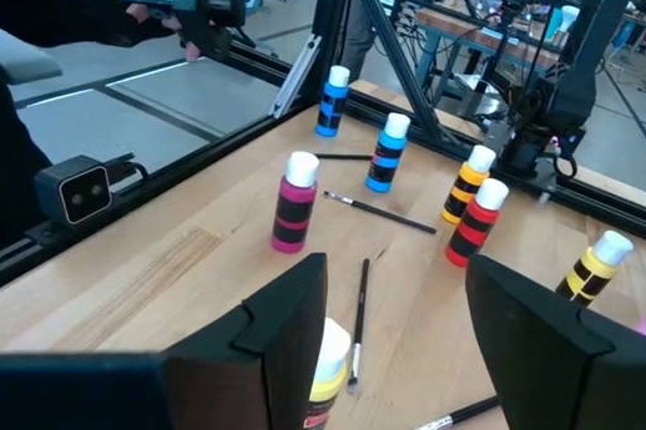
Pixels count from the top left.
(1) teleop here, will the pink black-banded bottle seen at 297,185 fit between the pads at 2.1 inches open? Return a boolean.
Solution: True
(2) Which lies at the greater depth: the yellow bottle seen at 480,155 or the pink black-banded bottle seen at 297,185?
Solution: The yellow bottle.
